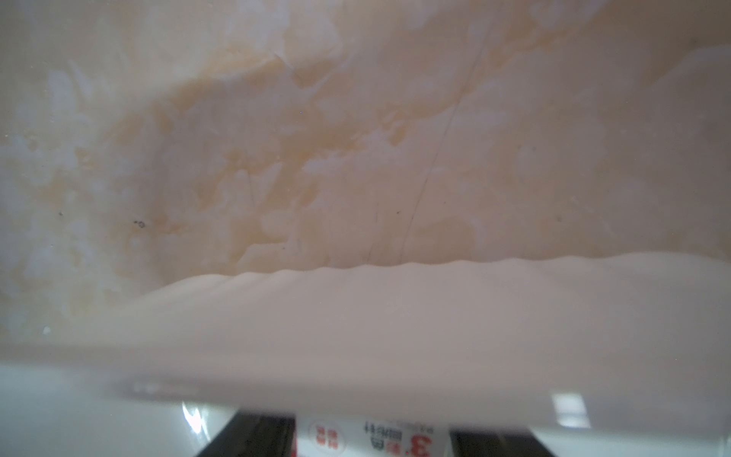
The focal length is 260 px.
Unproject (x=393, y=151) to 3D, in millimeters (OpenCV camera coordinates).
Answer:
(9, -24, 88)

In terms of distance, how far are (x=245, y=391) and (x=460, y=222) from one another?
84mm

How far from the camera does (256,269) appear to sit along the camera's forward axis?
0.355 feet

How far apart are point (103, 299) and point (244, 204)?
9.9cm

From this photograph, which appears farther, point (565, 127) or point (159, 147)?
point (159, 147)

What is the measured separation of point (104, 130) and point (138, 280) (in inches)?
2.51

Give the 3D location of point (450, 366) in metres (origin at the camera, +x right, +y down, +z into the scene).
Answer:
(0.023, 0.037, 0.072)

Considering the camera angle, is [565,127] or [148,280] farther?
[148,280]

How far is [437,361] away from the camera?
0.073 meters

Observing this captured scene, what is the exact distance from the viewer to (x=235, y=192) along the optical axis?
102 mm

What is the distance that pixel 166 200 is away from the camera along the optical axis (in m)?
0.109

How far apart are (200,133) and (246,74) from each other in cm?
2.9

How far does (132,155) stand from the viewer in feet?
0.354

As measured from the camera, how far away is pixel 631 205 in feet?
0.257

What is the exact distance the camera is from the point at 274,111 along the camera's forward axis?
3.65 inches

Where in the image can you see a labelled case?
[371,441]

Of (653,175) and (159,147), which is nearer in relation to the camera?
(653,175)

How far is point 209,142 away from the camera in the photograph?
3.94 inches
